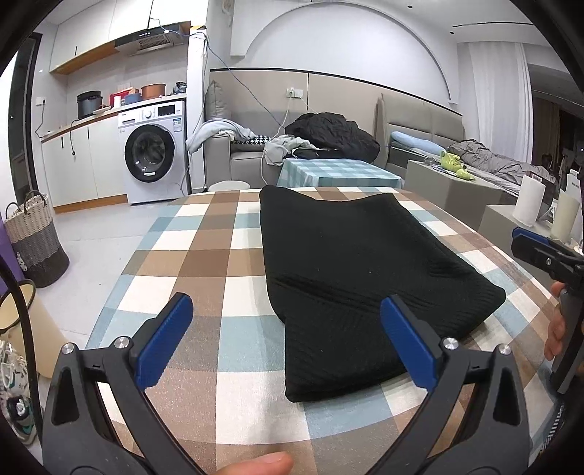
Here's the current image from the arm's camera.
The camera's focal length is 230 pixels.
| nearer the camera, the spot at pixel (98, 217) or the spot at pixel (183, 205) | spot at pixel (183, 205) |
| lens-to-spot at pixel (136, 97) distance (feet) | 5.3 |
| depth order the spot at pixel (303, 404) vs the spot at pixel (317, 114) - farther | spot at pixel (317, 114) |
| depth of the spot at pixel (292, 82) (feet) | 7.3 |
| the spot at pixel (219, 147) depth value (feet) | 5.7 |
